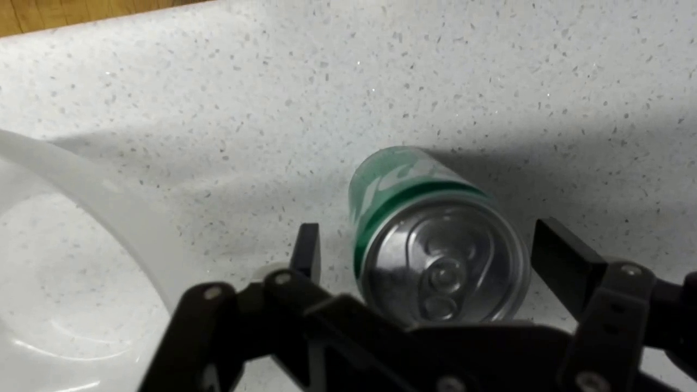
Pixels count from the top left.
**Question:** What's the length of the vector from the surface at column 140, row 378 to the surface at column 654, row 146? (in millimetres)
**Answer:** 328 millimeters

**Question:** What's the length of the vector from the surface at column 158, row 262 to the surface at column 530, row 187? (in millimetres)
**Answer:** 198 millimeters

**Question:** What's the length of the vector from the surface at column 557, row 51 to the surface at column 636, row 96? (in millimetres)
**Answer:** 54 millimeters

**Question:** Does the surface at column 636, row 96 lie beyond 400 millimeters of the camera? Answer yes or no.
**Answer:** no

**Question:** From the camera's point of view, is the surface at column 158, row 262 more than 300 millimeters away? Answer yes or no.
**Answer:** no

